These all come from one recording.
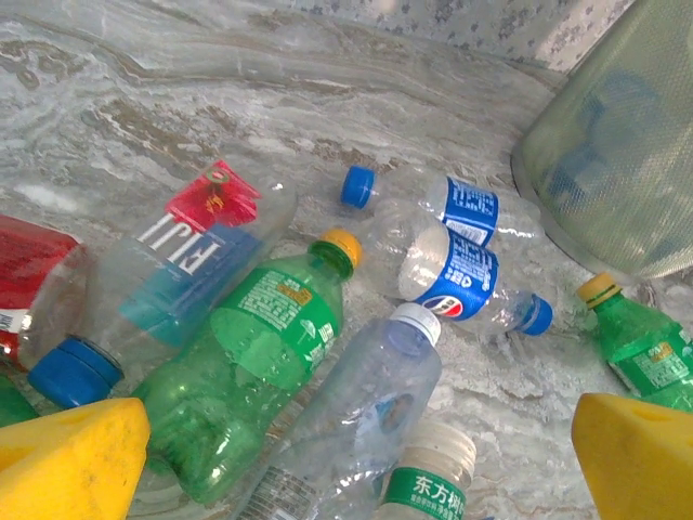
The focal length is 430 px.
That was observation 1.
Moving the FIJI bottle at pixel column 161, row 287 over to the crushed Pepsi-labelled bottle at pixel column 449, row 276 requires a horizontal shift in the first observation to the right.
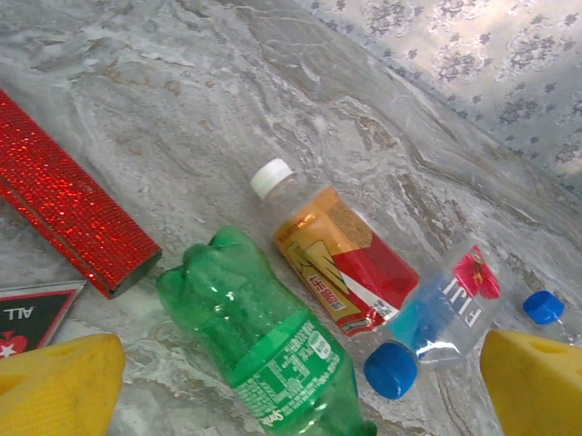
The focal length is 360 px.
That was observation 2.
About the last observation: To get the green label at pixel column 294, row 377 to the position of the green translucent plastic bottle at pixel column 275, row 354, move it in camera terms 0.9 centimeters to the left, 1.1 centimeters up and 0.2 centimeters forward.
